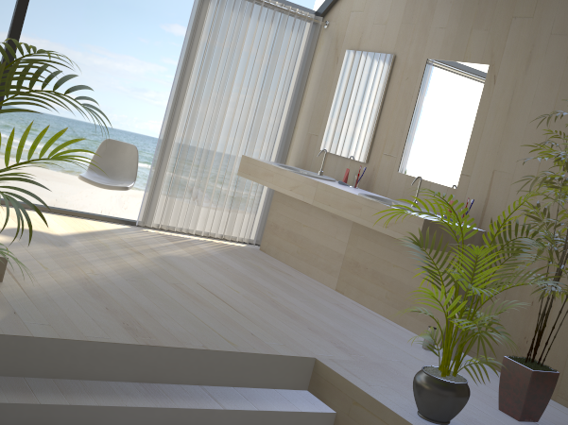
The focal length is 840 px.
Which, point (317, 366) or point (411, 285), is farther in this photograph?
point (411, 285)

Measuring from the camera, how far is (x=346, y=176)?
6.41 m

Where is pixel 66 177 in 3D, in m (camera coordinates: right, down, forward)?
(-4.25, -0.71, 16.67)

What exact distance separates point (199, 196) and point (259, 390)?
10.2 ft

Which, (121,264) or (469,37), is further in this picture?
(469,37)

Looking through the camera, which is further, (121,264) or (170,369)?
(121,264)

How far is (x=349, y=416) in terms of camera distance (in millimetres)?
4031

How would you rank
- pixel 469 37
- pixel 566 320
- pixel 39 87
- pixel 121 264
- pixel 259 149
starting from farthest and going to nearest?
pixel 39 87, pixel 259 149, pixel 469 37, pixel 121 264, pixel 566 320

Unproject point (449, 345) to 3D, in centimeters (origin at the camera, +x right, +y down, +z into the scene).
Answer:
(73, 59, 373)

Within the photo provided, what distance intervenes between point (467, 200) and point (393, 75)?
57.7 inches

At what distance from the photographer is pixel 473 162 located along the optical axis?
549cm

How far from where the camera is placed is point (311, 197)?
6.07 m

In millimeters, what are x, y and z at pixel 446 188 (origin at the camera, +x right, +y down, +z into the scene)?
(1110, -164, 5667)

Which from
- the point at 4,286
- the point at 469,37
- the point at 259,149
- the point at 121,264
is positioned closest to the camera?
the point at 4,286

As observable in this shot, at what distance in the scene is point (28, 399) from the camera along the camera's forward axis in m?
3.37

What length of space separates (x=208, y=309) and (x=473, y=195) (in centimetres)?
190

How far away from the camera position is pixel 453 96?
18.9 ft

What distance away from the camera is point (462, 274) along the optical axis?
12.0 feet

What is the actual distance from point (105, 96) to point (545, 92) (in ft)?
41.8

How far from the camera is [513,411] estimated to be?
13.6 ft

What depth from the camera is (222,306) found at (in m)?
4.93

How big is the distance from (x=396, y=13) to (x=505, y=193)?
196cm

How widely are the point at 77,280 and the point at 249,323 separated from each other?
97 centimetres
